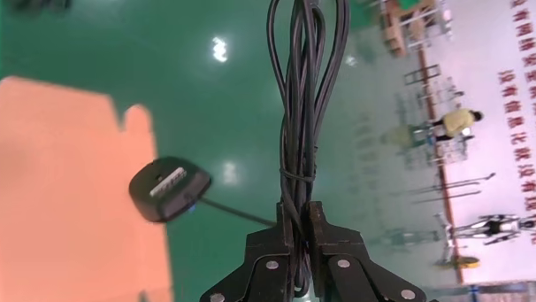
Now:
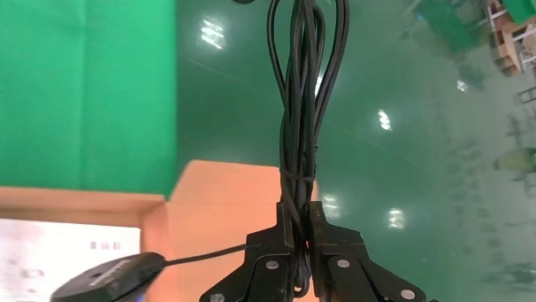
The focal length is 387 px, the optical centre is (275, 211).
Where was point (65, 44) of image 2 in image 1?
out of view
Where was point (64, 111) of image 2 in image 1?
out of view
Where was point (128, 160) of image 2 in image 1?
out of view
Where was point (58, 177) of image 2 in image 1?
out of view
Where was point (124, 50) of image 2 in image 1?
out of view
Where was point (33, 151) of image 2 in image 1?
out of view
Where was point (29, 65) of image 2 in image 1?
out of view
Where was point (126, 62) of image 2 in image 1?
out of view
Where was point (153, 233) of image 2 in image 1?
out of view
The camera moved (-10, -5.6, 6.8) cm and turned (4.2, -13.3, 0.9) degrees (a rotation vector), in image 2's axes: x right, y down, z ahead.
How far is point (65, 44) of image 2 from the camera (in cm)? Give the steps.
Match in image 1: out of view, so can't triangulate
Depth by eye ≈ 41.5 cm
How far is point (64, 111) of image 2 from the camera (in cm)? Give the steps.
Match in image 1: out of view, so can't triangulate
Depth by eye ≈ 39.8 cm
